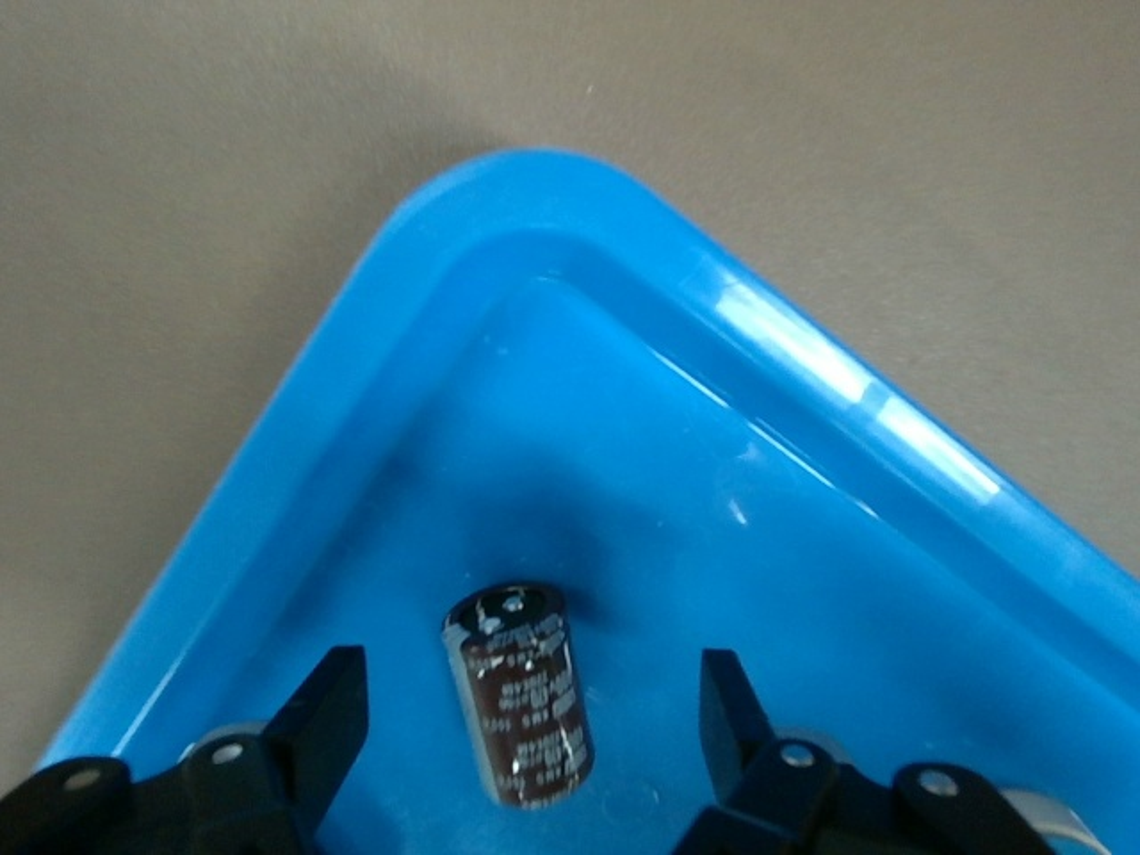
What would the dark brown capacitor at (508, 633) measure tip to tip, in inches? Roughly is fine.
2 in
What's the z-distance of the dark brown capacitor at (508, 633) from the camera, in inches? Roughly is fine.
6 in
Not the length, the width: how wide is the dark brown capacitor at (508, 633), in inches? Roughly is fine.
1 in
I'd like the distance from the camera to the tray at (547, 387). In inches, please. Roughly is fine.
6 in
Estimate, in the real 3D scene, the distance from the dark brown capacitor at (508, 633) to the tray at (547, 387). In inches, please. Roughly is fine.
2 in
